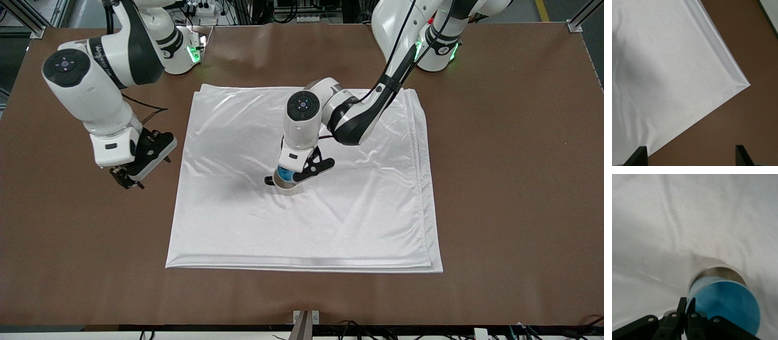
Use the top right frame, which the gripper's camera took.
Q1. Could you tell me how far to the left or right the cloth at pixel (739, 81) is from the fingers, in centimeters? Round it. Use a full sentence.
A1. The side-to-side move that centers the gripper on the cloth at pixel (739, 81) is 13 centimeters right.

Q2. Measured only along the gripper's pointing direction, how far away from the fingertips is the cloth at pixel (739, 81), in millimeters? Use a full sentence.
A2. To be level with the cloth at pixel (739, 81), the gripper must still advance 319 millimeters.

